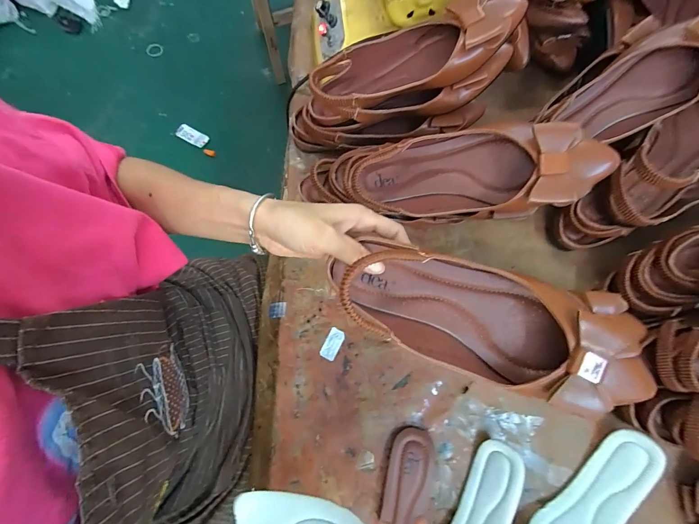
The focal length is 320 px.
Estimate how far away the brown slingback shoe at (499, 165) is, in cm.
33.6
